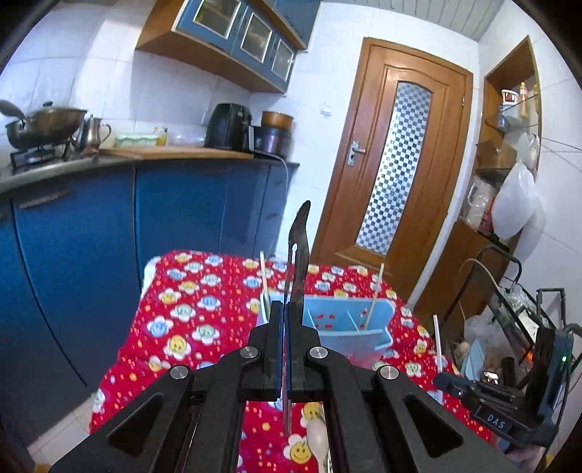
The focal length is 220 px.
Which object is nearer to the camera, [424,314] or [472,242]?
[472,242]

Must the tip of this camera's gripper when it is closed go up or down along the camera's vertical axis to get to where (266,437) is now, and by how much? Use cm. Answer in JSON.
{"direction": "down", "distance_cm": 17.6}

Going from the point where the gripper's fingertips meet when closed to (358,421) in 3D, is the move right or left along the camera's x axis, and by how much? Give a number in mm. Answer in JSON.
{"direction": "right", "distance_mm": 20}

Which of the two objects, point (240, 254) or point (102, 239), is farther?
point (240, 254)

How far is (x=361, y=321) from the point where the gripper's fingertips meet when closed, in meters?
0.23

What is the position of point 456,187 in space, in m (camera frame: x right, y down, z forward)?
(1.172, -0.426, 1.180)

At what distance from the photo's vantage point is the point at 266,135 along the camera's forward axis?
4.371 ft

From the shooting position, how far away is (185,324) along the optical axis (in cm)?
31.1

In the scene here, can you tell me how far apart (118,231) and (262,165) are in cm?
83.5

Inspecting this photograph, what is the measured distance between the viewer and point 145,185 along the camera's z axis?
55.3cm

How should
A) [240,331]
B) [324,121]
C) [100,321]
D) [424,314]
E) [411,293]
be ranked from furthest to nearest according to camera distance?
[411,293], [324,121], [424,314], [100,321], [240,331]

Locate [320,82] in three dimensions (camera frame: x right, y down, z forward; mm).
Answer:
(249, -1221, 1297)

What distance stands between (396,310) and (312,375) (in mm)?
487

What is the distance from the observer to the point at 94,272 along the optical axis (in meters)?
0.46

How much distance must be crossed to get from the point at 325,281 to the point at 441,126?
1.44m

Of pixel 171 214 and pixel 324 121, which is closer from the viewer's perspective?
pixel 171 214

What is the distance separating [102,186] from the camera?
41.6 cm

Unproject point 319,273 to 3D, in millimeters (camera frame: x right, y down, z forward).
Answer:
(84, 60, 558)

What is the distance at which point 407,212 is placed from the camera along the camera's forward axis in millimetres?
1387

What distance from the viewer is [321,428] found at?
0.673 ft

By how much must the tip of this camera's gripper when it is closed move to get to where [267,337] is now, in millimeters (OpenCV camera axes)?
(-8, 3, -40)

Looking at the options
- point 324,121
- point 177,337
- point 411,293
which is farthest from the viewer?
point 411,293

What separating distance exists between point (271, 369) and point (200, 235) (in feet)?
2.98

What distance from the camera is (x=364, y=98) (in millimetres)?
1233

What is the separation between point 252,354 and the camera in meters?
0.08

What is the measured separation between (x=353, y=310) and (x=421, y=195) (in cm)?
138.3

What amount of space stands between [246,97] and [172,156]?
1272 millimetres
